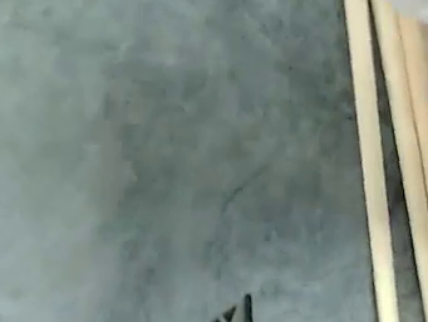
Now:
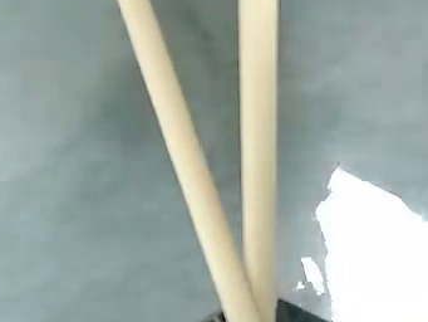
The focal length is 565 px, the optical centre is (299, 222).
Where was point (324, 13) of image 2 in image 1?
[124, 113]
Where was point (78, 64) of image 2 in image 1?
out of view
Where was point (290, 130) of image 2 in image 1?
[119, 217]
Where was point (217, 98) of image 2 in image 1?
[51, 201]
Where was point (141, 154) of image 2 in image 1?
out of view
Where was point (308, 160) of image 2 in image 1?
[141, 242]
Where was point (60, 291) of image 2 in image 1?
out of view
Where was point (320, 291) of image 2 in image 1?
out of view
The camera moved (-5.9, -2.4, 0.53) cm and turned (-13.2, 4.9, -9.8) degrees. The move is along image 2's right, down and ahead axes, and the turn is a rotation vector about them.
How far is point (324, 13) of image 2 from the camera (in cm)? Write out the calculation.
In image 1: (124, 113)
Lens distortion: small
Without the rotation = (124, 113) rotated by (13.2, -4.9, 9.8) degrees = (88, -74)
Parallax in x = 88 − 324 = -236 px
Pixels from centre = 88 − 299 = -211 px
Depth = (focal length × move right − pixels from centre × move ahead) / parallax = (565 × (-5.9) − (-211) × 0.53) / (-236) = (-3333.5 − (-111.83)) / (-236) = -3221.67 / (-236) = 13.7 cm
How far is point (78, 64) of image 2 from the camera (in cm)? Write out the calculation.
In image 1: out of view, so can't triangulate
Estimated depth ≈ 14.2 cm
